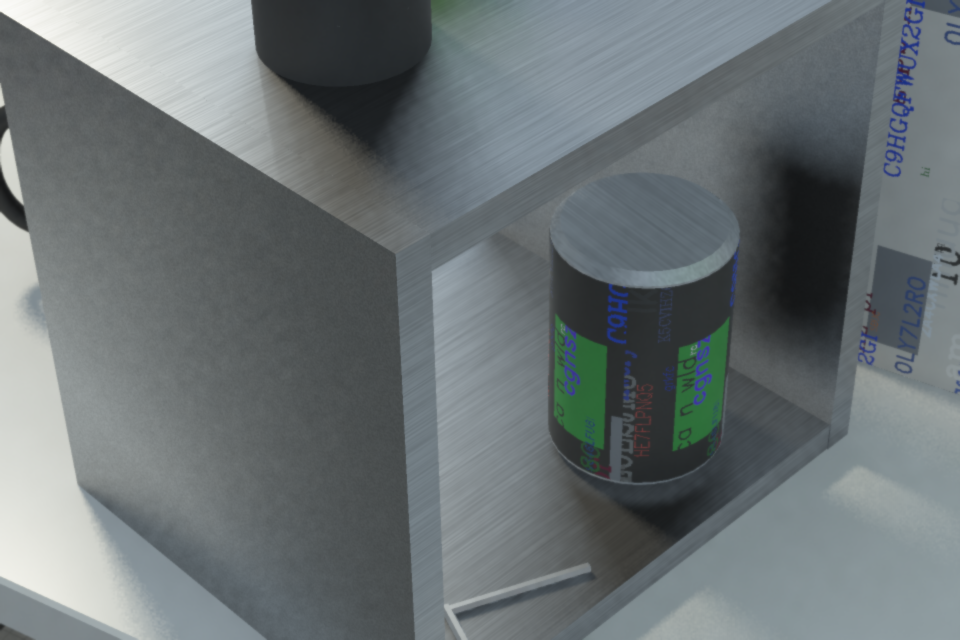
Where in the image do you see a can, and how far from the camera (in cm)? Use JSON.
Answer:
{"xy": [640, 326], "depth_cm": 75.9}

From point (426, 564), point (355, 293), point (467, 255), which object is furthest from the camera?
point (467, 255)

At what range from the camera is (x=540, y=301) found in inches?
35.95

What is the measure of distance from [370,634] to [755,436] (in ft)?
0.70

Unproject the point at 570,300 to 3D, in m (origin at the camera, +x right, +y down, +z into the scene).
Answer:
(0.035, -0.008, 0.770)

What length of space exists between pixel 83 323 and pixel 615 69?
23.8cm

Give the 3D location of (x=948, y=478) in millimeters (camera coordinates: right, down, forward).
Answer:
(197, 67, 837)

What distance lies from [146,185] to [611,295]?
7.31 inches

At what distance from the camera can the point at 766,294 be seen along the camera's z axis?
32.89 inches

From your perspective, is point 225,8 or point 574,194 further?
point 574,194

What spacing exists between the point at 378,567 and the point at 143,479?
151mm

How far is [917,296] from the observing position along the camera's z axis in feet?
2.82

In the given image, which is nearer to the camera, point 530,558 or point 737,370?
point 530,558

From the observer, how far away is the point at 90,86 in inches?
26.32

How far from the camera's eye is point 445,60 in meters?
0.66

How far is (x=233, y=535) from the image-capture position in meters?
0.75

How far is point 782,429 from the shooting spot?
0.84 m

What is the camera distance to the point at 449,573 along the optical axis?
2.554 feet
